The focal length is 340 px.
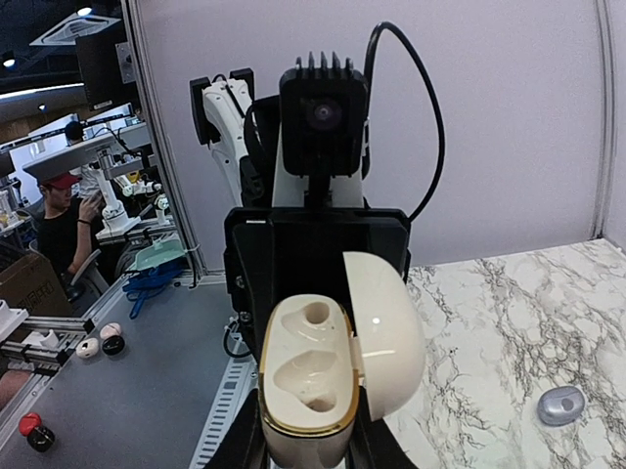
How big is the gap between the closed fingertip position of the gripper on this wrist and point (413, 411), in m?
0.346

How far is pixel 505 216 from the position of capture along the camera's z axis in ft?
2.219

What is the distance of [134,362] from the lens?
0.531m

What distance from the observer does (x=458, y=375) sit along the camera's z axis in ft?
1.305

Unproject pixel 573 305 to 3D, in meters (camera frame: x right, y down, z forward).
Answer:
(0.462, 0.125, 0.444)

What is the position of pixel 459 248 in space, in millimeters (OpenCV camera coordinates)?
(353, 37, 718)

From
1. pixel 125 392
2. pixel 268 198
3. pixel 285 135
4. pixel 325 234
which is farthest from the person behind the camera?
pixel 125 392

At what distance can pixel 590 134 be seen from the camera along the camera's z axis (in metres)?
0.571

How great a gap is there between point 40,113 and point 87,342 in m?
4.808

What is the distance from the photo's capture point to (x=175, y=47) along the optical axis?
1.960ft

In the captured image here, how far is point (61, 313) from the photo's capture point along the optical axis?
2.129 m

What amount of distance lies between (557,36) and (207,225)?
0.905 metres

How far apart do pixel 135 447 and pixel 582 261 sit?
868 mm

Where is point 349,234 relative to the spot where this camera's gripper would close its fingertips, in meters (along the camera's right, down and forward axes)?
(0.021, -0.051, 0.073)

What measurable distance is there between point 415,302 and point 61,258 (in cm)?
174.3

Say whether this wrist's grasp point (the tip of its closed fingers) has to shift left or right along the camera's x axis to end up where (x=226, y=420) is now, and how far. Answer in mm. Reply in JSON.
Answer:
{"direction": "left", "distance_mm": 107}

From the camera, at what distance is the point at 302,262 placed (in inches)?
6.80

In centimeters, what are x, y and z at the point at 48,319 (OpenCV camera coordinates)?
(-64.4, 21.7, 65.8)

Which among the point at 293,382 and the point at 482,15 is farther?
the point at 482,15

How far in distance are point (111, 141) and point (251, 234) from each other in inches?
31.61

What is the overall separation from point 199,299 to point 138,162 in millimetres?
400

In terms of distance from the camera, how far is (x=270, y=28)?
571 millimetres

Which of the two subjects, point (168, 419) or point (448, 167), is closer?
point (168, 419)

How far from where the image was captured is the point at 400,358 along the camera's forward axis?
7.4 centimetres

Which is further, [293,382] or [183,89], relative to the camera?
[183,89]

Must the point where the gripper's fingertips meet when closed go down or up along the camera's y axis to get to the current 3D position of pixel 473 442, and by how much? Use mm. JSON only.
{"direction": "down", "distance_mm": 187}

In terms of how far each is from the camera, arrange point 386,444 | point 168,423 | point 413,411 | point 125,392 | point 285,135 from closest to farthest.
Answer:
1. point 386,444
2. point 285,135
3. point 413,411
4. point 168,423
5. point 125,392
